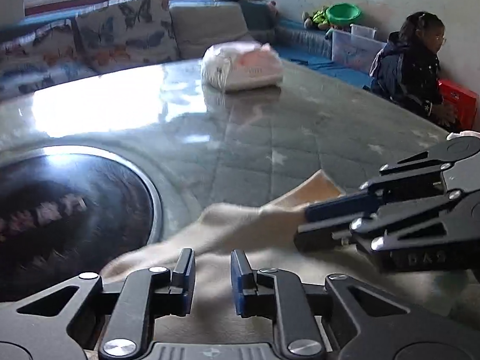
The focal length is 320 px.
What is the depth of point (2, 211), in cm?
24.3
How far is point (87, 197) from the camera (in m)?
0.268
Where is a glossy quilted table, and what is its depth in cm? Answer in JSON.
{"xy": [254, 136], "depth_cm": 36.6}
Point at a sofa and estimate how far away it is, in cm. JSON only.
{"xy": [109, 37], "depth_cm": 161.6}
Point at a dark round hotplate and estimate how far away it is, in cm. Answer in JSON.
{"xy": [40, 229], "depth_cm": 23.1}
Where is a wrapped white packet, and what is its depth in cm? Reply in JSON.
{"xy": [243, 67], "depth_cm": 48.1}
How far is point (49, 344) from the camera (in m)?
0.054
